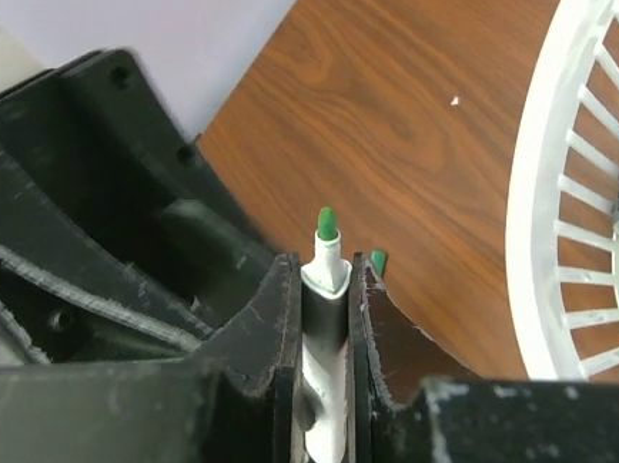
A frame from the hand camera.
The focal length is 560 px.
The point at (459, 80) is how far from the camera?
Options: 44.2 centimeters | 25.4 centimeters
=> 44.2 centimeters
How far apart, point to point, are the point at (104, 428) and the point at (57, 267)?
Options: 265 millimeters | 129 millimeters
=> 129 millimeters
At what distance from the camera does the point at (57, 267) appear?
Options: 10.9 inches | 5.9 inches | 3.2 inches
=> 5.9 inches
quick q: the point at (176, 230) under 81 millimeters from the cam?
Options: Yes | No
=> No
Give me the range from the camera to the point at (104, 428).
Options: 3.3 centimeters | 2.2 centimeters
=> 3.3 centimeters
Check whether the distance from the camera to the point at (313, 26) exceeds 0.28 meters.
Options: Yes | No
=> Yes
